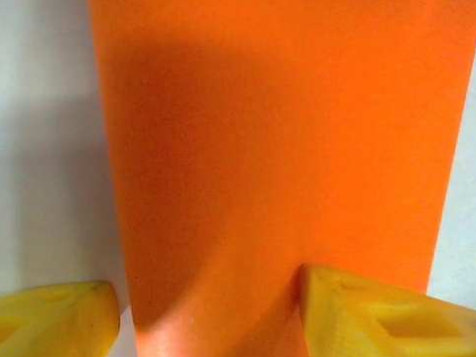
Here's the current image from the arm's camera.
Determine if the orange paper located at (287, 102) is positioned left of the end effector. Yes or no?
No.
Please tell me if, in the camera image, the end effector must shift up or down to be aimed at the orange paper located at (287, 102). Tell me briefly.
Move up in the image.
